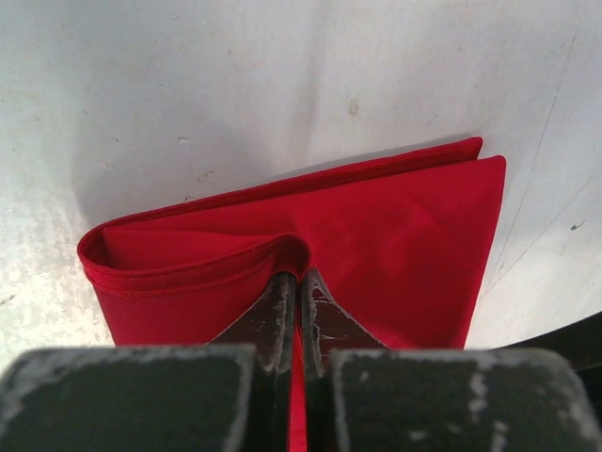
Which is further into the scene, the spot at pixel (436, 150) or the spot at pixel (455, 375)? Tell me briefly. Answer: The more distant is the spot at pixel (436, 150).
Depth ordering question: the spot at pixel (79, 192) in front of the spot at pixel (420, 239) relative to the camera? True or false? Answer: true
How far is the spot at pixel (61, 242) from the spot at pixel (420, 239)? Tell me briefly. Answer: About 5.6 inches apart.
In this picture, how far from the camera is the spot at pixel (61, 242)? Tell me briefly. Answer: 4.7 inches, roughly.
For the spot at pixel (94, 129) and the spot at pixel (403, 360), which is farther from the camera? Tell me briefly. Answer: I'd go with the spot at pixel (94, 129).
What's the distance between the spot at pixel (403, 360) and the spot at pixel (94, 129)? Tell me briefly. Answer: Estimated: 4.1 inches.
